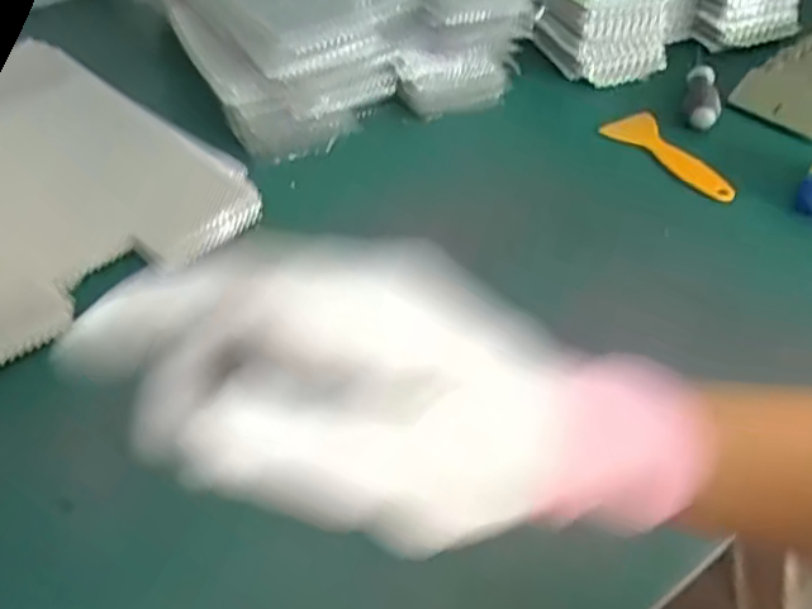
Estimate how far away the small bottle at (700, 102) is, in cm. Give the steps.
Endpoints: (694, 66), (706, 131)
Physical size ~ 5.9 cm
Size in the image = sqrt((706 - 694)**2 + (131 - 66)**2) = 66 px
Focal length ~ 760 px
Distance from the camera = focal length * physical size / size in the image = 760 * 5.9 / 66 = 67.9 cm
